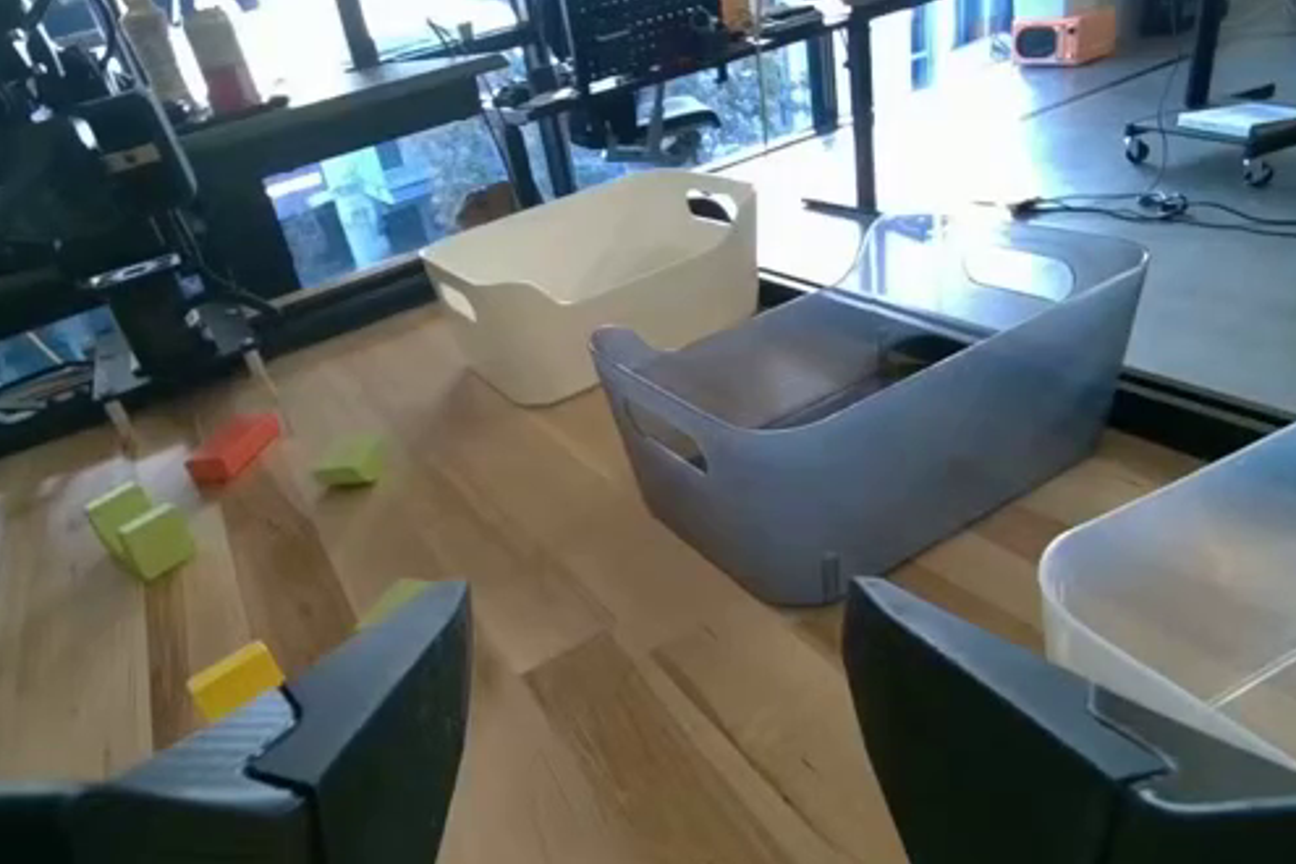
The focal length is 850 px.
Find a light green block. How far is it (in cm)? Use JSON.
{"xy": [161, 548], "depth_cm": 43.4}
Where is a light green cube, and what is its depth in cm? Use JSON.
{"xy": [352, 464], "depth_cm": 46.4}
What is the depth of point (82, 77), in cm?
53.8
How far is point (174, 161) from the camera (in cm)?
47.6
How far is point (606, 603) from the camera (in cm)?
34.5
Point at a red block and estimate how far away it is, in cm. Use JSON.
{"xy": [247, 435], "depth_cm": 53.8}
